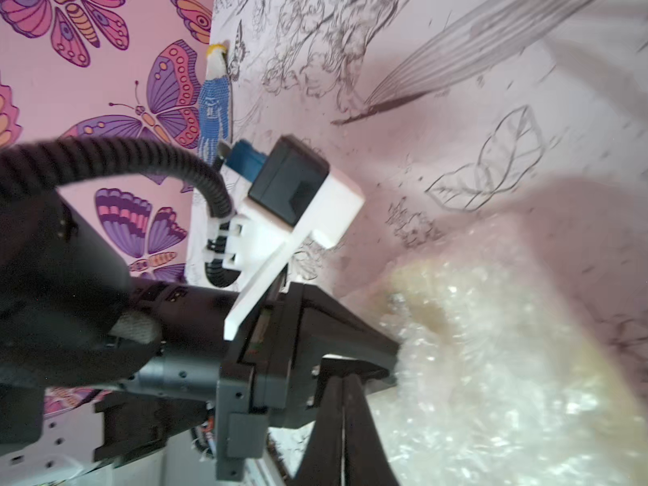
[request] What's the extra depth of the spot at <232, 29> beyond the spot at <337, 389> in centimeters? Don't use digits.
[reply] Thirty-four centimetres.
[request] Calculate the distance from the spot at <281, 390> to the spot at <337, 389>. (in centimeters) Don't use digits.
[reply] Four centimetres.
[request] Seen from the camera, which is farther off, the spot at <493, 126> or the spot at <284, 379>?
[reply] The spot at <493, 126>.
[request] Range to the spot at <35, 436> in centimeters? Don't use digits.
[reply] Fifteen centimetres.
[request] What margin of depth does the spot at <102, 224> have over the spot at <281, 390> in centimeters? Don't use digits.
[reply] Forty-six centimetres.
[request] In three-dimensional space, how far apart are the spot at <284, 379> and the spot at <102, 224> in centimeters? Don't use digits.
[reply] Sixty-three centimetres.
